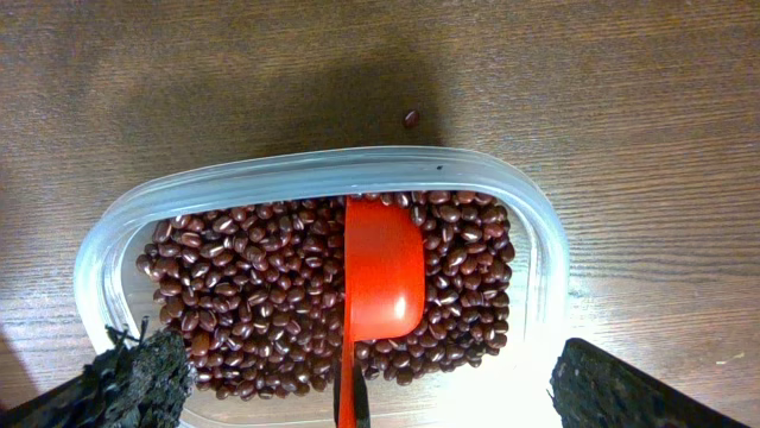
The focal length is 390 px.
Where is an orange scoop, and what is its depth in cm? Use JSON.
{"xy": [384, 237], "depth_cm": 13.7}
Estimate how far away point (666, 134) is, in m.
0.185
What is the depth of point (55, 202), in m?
0.188
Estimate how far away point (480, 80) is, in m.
0.172
